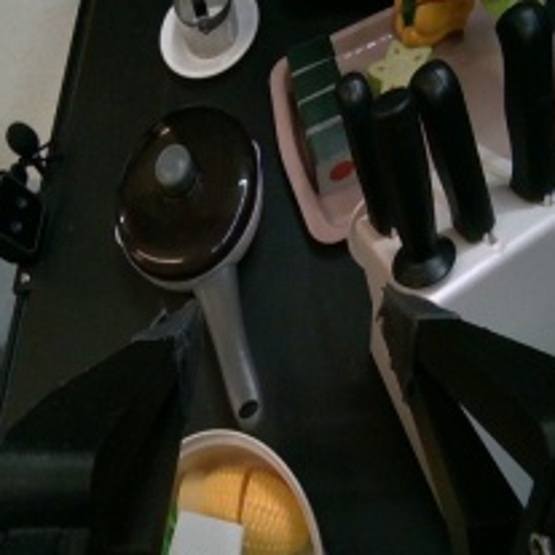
At what distance from the camera does the spot at x=95, y=38 appear (cm)? Number only.
=> 51.8
Answer this for the image: the spot at x=502, y=256 closer to the camera than the spot at x=138, y=119?
=> yes
Give the 3D distance separating the spot at x=248, y=422 and the spot at x=248, y=221. Use cm. Number only.
=> 12.1
The spot at x=248, y=221 closer than 60 cm to the lens?
=> yes
how far away is the spot at x=105, y=285 from the camera in this shot
Use cm. Number only.
=> 39.8
What depth would a depth sensor at the camera report for the spot at x=248, y=422 (cm)? Number only.
=> 33.1
Taking depth into account, what's the distance between the spot at x=38, y=81 and the spot at x=95, y=38 (cm)? Number only.
=> 123.7
what's the real distance the spot at x=502, y=256 to the spot at x=105, y=285
Use cm. Number only.
=> 33.8
